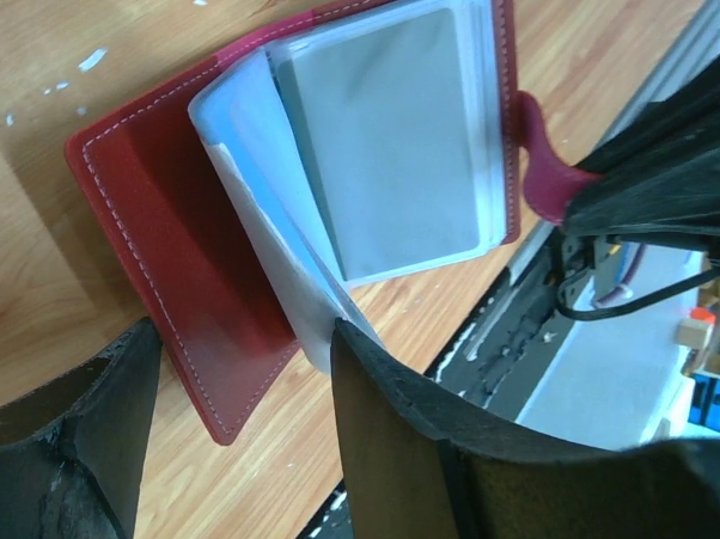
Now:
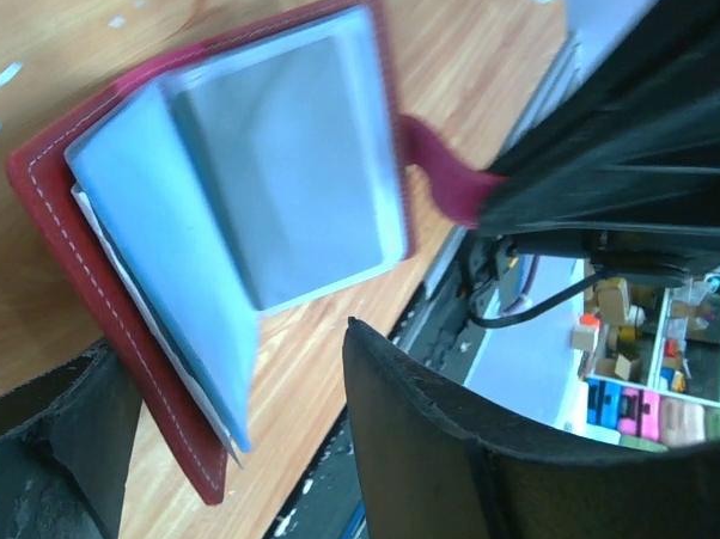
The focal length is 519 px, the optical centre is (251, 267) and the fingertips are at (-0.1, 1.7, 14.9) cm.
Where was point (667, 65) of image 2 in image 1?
out of view
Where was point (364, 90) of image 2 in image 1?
[475, 65]
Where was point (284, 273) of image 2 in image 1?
[369, 248]
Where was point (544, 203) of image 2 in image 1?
[643, 205]
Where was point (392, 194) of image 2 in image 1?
[496, 175]
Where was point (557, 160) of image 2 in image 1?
[662, 160]
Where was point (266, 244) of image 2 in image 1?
[354, 218]
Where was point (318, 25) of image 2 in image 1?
out of view
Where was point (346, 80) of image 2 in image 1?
[458, 54]
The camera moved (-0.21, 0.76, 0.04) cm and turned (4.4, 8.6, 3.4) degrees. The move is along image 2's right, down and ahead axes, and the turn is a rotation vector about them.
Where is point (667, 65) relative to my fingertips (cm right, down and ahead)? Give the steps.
Same point in image 1: out of view, so can't triangulate
Estimated depth ≈ 13.0 cm
Right of the camera ≈ 10.6 cm
Down from the camera ≈ -5.2 cm
Offset = (right, down, depth) − fingertips = (10.6, -5.2, 13.0) − (-0.1, 1.7, 14.9) = (10.7, -6.9, -1.9) cm
Between the fingers? no
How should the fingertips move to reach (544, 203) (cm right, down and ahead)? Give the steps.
Same point in image 1: (643, 205)
Lens distortion: small
With the camera's turn undone = (643, 205) rotated by (-4.4, -8.6, -3.4) degrees = (527, 230)
Shift in y = 230 − 203 = 27 px
Pixels from centre = 230 − 267 = -37 px
Depth = (focal length × move down − pixels from centre × move ahead) ÷ shift = (519 × 0.76 − (-37) × 0.04) ÷ 27 = (394.44 − (-1.48)) ÷ 27 = 395.92 ÷ 27 = 14.7 cm
Right of the camera = (x − centre x) × depth ÷ focal length = (544 − 251) × 14.7 ÷ 519 = 8.3 cm
Down from the camera = (y − centre y) × depth ÷ focal length = (203 − 267) × 14.7 ÷ 519 = -1.8 cm
Offset = (right, down, depth) − fingertips = (8.3, -1.8, 14.7) − (-0.1, 1.7, 14.9) = (8.4, -3.5, -0.2) cm
Between the fingers? no
